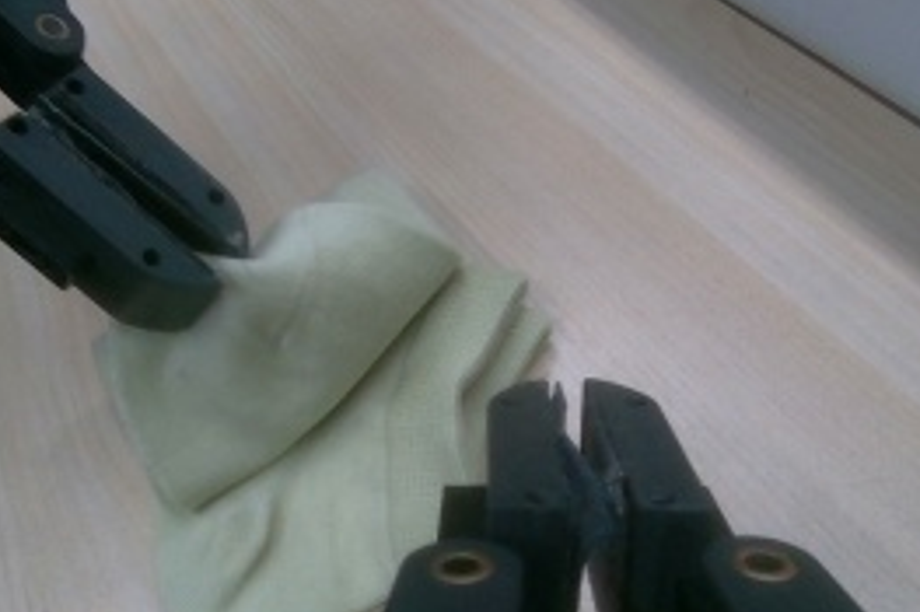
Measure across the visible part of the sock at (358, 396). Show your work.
Real size ≈ 9.7 cm
Edge pixels: (158, 515), (528, 296)
Size in the image = √((528 − 158)² + (515 − 296)²) = 430 px
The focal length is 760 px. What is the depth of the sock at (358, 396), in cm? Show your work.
Distance = focal length × real size ÷ size in the image = 760 × 9.7 ÷ 430 = 17.1 cm
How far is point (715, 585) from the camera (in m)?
0.066
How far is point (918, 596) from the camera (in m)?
0.130
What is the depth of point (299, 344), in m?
0.159
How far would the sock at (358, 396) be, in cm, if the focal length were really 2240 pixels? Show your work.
Distance = focal length × real size ÷ size in the image = 2240 × 9.7 ÷ 430 = 50.5 cm
